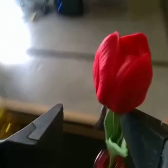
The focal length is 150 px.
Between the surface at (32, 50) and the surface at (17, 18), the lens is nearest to the surface at (32, 50).
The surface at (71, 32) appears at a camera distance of 2.42 m.
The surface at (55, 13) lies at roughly 2.90 m from the camera.
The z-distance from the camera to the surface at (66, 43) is 2.24 m.
